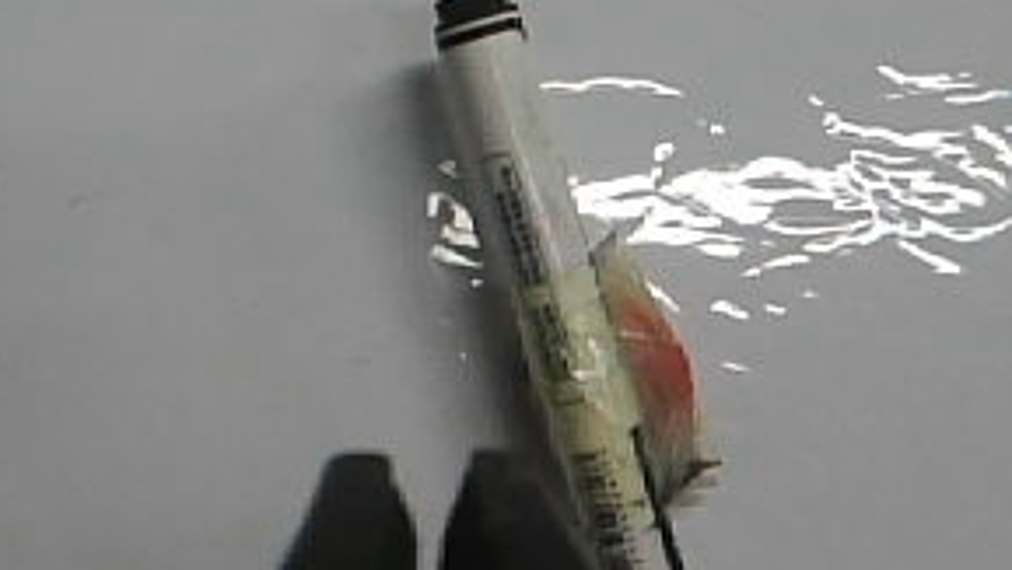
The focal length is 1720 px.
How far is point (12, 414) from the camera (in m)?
0.309
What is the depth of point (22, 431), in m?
0.308
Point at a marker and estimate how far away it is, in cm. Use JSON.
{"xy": [509, 159], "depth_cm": 29.6}
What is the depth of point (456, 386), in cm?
31.6
